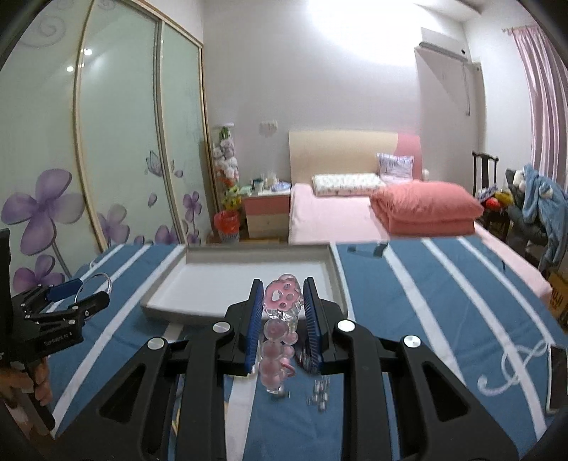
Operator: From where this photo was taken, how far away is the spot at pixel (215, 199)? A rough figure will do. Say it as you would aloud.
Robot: Two hundred thirty-eight centimetres
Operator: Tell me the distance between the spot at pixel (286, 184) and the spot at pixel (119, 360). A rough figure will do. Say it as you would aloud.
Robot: Two hundred eight centimetres
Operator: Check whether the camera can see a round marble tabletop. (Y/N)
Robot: N
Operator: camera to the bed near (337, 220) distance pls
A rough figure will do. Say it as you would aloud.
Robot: One hundred thirty-nine centimetres
